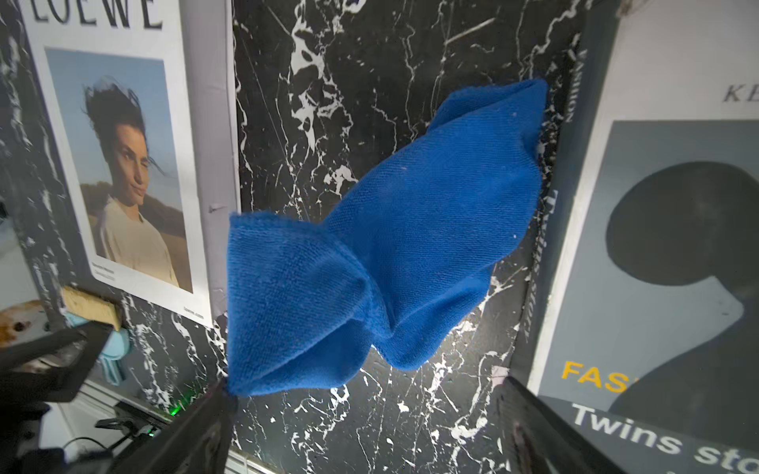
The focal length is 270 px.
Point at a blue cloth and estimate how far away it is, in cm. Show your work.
Location: (425, 191)
Opposite edges: (227, 345), (540, 172)
Size in pixels = √((540 − 227)² + (345 − 172)²) = 358 px
Physical size ≈ 15.2 cm
Distance from the camera = focal length × physical size ÷ size in pixels = 270 × 15.2 ÷ 358 = 11.5 cm
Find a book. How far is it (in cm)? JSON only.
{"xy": [636, 354], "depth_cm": 14.8}
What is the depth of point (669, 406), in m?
0.150
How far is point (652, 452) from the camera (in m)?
0.161
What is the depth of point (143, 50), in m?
0.180
